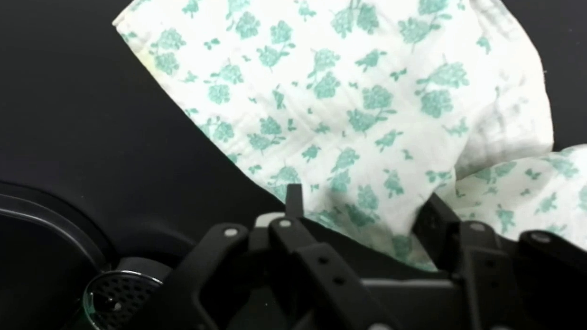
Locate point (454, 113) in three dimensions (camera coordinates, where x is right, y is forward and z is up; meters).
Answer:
(0.069, 0.150, 0.022)

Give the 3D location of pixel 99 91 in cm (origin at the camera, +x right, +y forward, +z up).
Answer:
(-12.6, 22.8, 4.8)

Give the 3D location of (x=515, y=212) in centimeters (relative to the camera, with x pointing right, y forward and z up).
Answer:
(10.9, 17.0, -2.3)

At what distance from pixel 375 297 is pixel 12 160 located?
0.959 feet

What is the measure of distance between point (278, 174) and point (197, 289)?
14.2 centimetres

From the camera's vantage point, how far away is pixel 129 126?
9.30 inches

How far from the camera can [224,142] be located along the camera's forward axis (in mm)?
228

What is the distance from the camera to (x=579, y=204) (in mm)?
177

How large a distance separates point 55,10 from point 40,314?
7.76 inches

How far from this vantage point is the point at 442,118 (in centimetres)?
15.2

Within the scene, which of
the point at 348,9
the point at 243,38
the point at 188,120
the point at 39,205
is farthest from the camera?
the point at 39,205

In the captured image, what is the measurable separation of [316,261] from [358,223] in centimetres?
8.6

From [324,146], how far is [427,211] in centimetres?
7.2

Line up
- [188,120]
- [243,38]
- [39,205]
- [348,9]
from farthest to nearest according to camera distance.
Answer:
[39,205] > [188,120] > [243,38] > [348,9]

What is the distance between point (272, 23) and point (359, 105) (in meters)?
0.067

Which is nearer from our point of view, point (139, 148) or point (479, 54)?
point (479, 54)

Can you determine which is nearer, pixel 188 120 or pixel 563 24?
pixel 563 24

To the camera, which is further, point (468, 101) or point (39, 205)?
point (39, 205)

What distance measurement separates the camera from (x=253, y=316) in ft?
0.985

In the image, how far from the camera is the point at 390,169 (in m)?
0.162

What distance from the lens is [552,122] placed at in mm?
202

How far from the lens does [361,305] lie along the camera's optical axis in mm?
77

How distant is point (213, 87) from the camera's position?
0.212m
